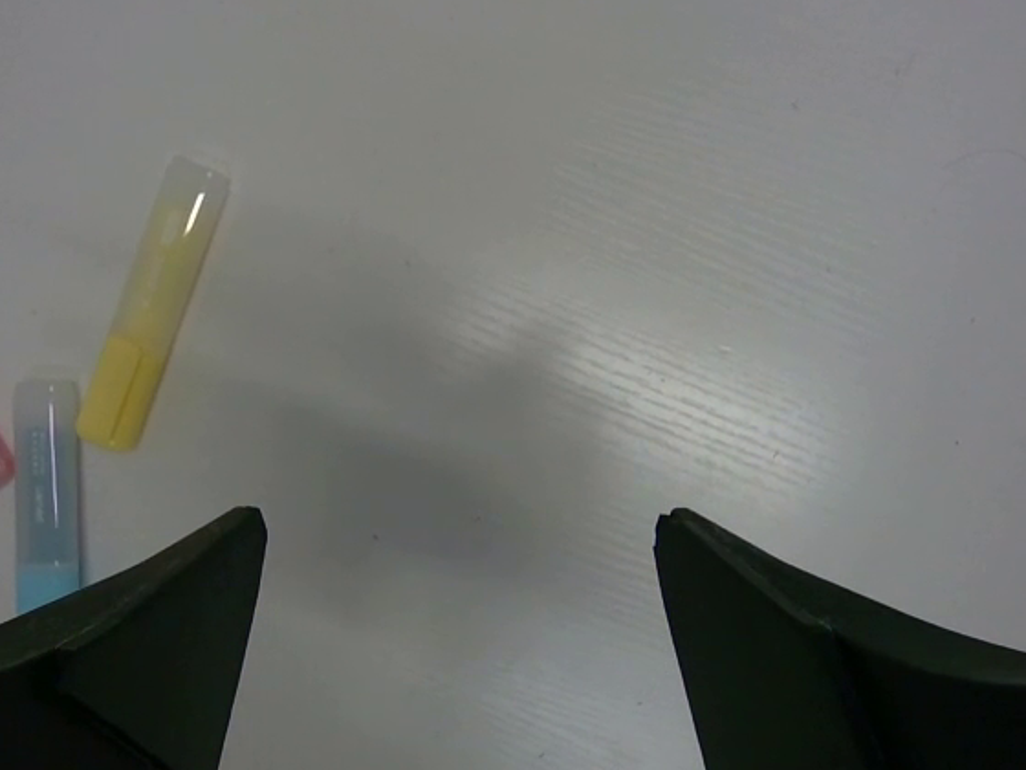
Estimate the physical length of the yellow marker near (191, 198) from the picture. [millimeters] approximately 114 mm
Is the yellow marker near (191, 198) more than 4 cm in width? no
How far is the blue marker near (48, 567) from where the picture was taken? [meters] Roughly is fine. approximately 0.28 m
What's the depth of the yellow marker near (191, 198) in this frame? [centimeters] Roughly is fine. approximately 28 cm
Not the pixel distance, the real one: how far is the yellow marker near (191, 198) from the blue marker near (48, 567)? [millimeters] approximately 155 mm
